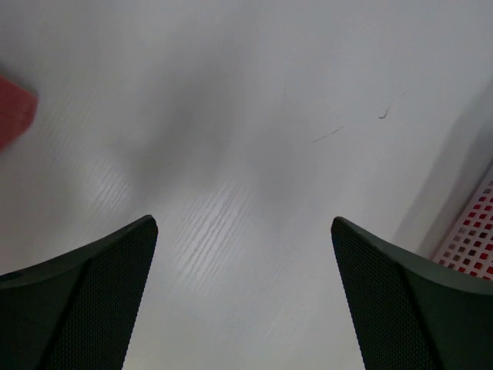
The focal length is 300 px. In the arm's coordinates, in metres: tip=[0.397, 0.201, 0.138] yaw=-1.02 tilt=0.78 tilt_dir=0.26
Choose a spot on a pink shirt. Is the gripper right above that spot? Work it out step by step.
Pink shirt: pixel (11, 108)
Where the gripper would land: (207, 187)
Gap right in the image ≈ -0.133 m
Gap up in the image ≈ 0.060 m
Image right, in the arm's axes = (cos(yaw), sin(yaw)) = (cos(-1.02), sin(-1.02)) = (0.523, -0.852)
Image up, in the arm's axes = (-sin(yaw), cos(yaw)) = (0.852, 0.523)
Move = gap right · image right + gap up · image up = -0.133 · (0.523, -0.852) + 0.060 · (0.852, 0.523) = (-0.018, 0.145) m
Goal = tip + move = (0.397, 0.201) + (-0.018, 0.145) = (0.379, 0.346) m
Length of the move = √((-0.018)² + 0.145²) = 0.146 m
Lined up (within 0.02 m)? 0.146 ≥ 0.02, so no
